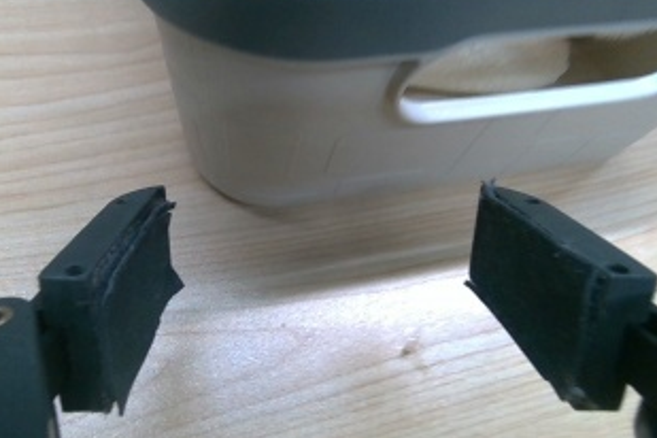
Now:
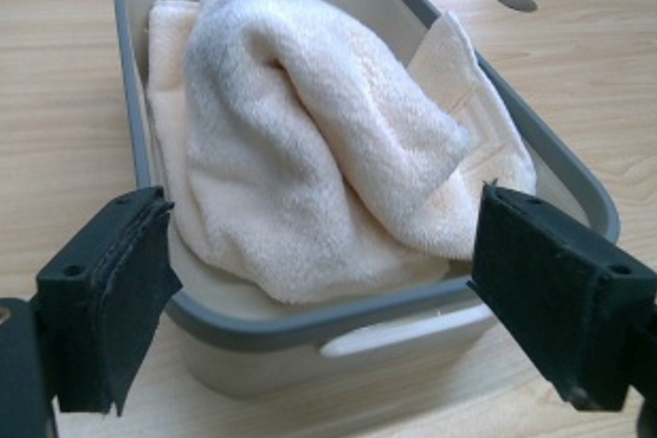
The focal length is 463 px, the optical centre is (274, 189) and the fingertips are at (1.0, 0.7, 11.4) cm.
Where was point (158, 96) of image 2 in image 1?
out of view
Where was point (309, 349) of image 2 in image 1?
[379, 95]
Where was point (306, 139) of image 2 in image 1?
out of view
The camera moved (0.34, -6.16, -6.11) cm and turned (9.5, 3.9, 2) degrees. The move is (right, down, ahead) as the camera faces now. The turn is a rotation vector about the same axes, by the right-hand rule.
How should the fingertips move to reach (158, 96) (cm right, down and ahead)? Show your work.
Same point in image 1: out of view, so can't triangulate
Depth by eye: about 31.2 cm
Right of the camera = (x - centre x) * depth / focal length = (158 - 274) * 31.2 / 463 = -7.8 cm
Down from the camera = (y - centre y) * depth / focal length = (96 - 189) * 31.2 / 463 = -6.3 cm
From the fingertips = (right, down, depth) - fingertips = (-7.8, -6.3, 31.2) - (1.0, 0.7, 11.4) = (-8.8, -7.0, 19.8) cm
Between the fingers? no
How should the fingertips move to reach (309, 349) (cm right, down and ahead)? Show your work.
Same point in image 1: (379, 95)
Lens distortion: small
Corrected for the turn = (379, 95) rotated by (-9.5, -3.9, -2) degrees = (343, 171)
Shift in y = 171 - 349 = -178 px
Pixels from centre = 171 - 189 = -18 px
Depth = (focal length * move down - pixels from centre * move ahead) / shift = (463 * (-6.16) - (-18) * (-6.11)) / (-178) = (-2852.08 - 109.98) / (-178) = -2962.06 / (-178) = 16.6 cm
Right of the camera = (x - centre x) * depth / focal length = (309 - 274) * 16.6 / 463 = 1.3 cm
Down from the camera = (y - centre y) * depth / focal length = (349 - 189) * 16.6 / 463 = 5.7 cm
From the fingertips = (right, down, depth) - fingertips = (1.3, 5.7, 16.6) - (1.0, 0.7, 11.4) = (0.3, 5.0, 5.2) cm
Between the fingers? no
